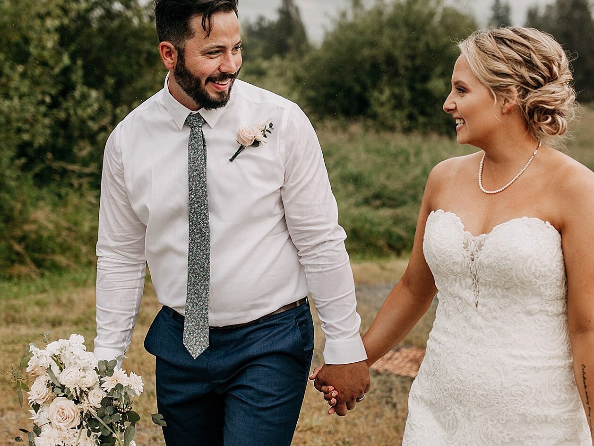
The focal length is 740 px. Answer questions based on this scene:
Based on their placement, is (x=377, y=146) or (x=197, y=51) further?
(x=377, y=146)

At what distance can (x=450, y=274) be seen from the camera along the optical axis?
2.54 metres

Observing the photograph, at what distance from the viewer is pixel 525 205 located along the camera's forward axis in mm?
2409

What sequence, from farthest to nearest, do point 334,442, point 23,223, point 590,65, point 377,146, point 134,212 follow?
1. point 590,65
2. point 377,146
3. point 23,223
4. point 334,442
5. point 134,212

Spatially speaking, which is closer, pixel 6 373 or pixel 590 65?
pixel 6 373

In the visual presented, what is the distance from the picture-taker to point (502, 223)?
2410 millimetres

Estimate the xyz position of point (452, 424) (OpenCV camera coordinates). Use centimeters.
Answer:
(53, 69, 251)

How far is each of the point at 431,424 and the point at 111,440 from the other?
1.08 metres

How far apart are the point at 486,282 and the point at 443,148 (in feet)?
45.7

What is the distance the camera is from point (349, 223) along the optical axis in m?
11.9

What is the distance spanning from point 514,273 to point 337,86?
1938 cm

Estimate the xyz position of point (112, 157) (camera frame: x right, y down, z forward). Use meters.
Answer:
(-0.72, -0.26, 2.88)

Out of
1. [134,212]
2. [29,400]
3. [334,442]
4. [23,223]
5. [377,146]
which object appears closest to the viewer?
[29,400]

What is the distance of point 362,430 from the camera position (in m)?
5.05

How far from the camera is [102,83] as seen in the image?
13452mm

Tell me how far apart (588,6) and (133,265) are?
29.8m

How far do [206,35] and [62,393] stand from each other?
1.31 meters

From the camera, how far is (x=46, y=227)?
9.87 meters

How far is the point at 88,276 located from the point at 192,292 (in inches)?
273

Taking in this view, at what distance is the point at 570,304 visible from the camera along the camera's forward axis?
2.29 m

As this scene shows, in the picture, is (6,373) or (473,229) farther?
(6,373)

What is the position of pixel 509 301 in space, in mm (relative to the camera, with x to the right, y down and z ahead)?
(700, 258, 2423)

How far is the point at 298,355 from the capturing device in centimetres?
273
